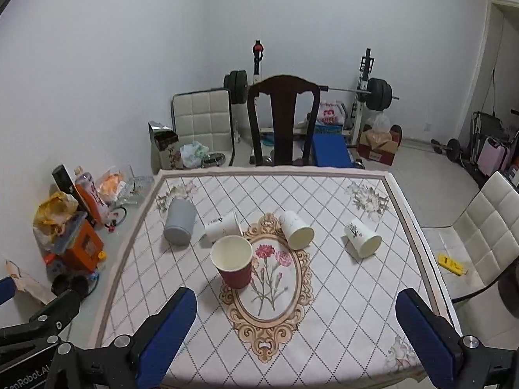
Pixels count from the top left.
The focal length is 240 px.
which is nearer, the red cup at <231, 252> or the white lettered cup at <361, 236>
Pretty sure it's the red cup.
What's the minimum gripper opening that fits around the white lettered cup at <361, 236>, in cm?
Maybe 6.2 centimeters.
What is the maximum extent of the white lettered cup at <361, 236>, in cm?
About 10.4 centimeters.
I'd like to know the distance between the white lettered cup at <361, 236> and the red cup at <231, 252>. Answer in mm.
Somewhere around 314 millimeters.
